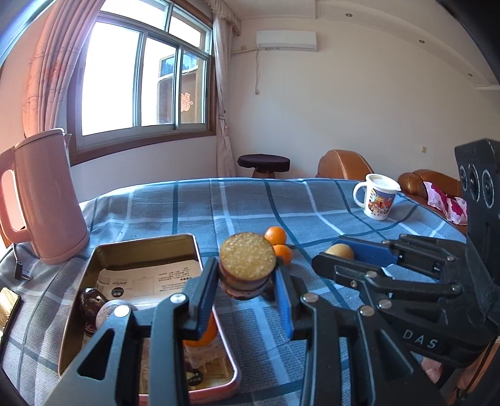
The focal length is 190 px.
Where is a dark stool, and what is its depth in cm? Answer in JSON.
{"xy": [266, 164], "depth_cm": 201.5}
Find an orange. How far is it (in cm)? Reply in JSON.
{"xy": [282, 248], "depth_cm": 25.6}
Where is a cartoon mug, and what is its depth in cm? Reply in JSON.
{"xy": [382, 189], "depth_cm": 36.4}
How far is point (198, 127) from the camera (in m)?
2.017
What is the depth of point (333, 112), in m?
1.993
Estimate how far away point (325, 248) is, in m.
0.303
